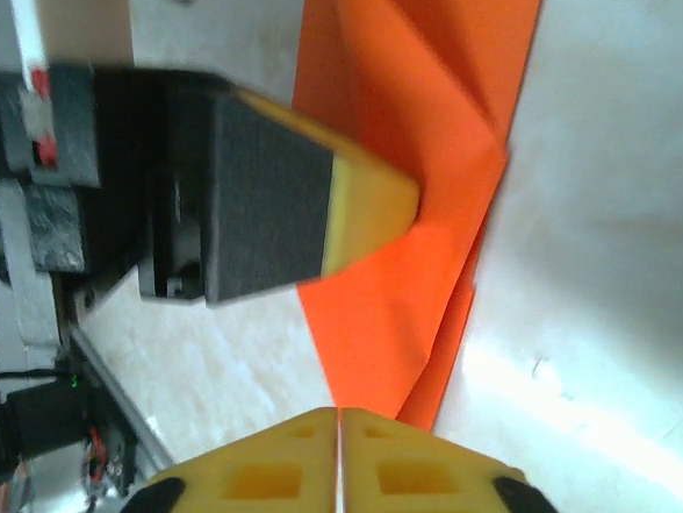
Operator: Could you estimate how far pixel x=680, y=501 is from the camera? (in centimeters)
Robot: 10.6 cm.
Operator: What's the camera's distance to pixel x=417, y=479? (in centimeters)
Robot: 7.3 cm.
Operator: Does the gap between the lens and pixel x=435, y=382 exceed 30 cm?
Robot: No.
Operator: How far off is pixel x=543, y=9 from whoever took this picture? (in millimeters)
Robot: 116 mm.
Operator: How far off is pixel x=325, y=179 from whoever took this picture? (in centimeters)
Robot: 11.9 cm.
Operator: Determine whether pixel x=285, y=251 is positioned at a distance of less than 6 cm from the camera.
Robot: No.
